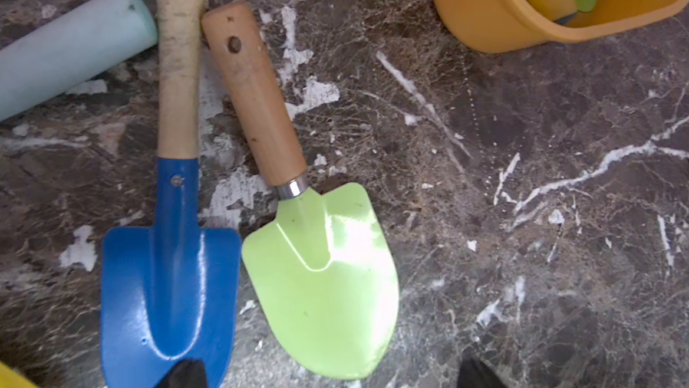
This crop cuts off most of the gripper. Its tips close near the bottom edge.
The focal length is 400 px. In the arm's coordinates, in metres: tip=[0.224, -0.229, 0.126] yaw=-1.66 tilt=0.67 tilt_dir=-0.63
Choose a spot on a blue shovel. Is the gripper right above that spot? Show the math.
Blue shovel: at (172, 265)
Going straight down, the gripper lands at: (243, 282)
Error right in the image ≈ -0.035 m
Error up in the image ≈ 0.011 m
Image right, in the arm's axes = (cos(yaw), sin(yaw)) = (cos(-1.66), sin(-1.66)) = (-0.089, -0.996)
Image up, in the arm's axes = (-sin(yaw), cos(yaw)) = (0.996, -0.089)
Move = error right × image right + error up × image up = -0.035 × (-0.089, -0.996) + 0.011 × (0.996, -0.089) = (0.014, 0.034) m
Goal = tip + move = (0.224, -0.229) + (0.014, 0.034) = (0.238, -0.195) m
Distance to move = √(0.014² + 0.034²) = 0.037 m
Lined up (within 0.02 m)? 0.037 ≥ 0.02, so no
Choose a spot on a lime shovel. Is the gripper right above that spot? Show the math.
Lime shovel: at (321, 269)
Going straight down, the gripper lands at: (243, 282)
Error right in the image ≈ 0.040 m
Error up in the image ≈ 0.004 m
Image right, in the arm's axes = (cos(yaw), sin(yaw)) = (cos(-1.66), sin(-1.66)) = (-0.089, -0.996)
Image up, in the arm's axes = (-sin(yaw), cos(yaw)) = (0.996, -0.089)
Move = error right × image right + error up × image up = 0.040 × (-0.089, -0.996) + 0.004 × (0.996, -0.089) = (0.000, -0.040) m
Goal = tip + move = (0.224, -0.229) + (0.000, -0.040) = (0.224, -0.269) m
Distance to move = √(0.000² + (-0.040)²) = 0.040 m
Lined up (within 0.02 m)? 0.040 ≥ 0.02, so no
